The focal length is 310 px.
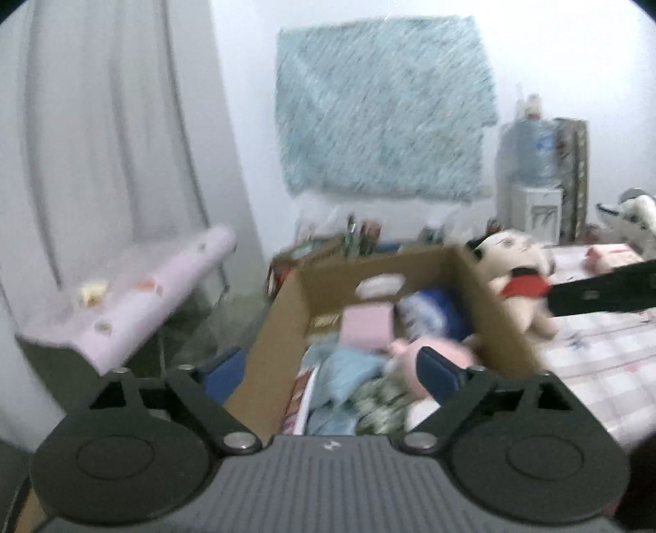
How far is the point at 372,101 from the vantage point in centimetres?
160.2

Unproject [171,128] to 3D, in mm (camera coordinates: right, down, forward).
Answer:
(-813, -781, 1275)

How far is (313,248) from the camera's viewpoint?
1559mm

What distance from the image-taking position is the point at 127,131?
1078 mm

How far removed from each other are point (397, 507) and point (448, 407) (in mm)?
39

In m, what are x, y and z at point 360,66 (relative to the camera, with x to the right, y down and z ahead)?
(0.182, -1.288, 1.508)

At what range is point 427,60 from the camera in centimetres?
141.1

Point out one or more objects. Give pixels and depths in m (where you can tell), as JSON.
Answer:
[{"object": "round pink plush toy", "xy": [410, 353]}, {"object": "open brown cardboard box", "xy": [267, 328], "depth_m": 0.362}, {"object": "folded light-blue towel", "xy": [349, 369], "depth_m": 0.352}]

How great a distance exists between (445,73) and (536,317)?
1707 millimetres

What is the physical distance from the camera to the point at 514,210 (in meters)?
1.649

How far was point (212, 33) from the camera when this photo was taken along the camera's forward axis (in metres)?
1.061

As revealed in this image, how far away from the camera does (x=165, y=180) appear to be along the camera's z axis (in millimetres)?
1306

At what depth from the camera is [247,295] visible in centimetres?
164.7

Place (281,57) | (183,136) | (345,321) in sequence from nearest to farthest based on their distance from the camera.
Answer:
(345,321)
(183,136)
(281,57)

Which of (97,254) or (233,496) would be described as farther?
(97,254)

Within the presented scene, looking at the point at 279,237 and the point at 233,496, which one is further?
the point at 279,237

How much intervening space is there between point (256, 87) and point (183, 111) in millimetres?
462

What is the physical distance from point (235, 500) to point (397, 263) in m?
0.476
